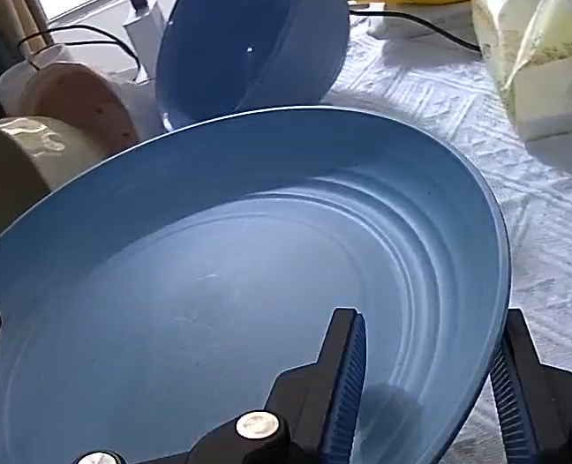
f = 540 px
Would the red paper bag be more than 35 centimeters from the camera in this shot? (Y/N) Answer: I can't find the red paper bag in this picture.
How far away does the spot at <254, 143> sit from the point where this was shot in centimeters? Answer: Maybe 21.3 centimeters.
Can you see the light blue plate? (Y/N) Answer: Y
